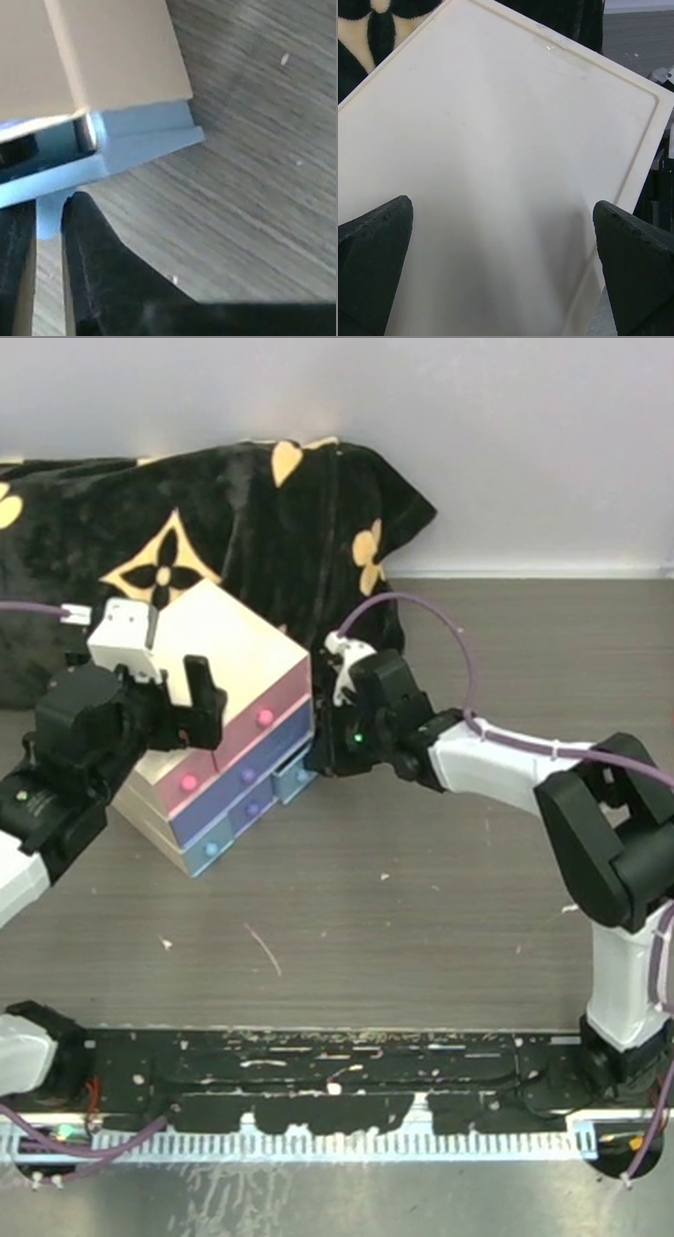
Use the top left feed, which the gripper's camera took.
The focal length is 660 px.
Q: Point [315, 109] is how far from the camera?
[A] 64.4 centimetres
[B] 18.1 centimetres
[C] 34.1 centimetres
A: B
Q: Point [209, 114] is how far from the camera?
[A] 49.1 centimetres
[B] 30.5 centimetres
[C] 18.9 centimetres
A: C
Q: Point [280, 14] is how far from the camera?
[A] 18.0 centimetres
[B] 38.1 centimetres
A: A
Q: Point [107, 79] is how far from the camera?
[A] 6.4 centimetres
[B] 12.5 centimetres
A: B
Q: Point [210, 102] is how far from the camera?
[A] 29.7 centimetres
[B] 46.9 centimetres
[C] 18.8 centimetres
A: C
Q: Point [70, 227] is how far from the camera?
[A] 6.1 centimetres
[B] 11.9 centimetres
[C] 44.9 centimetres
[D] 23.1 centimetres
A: B
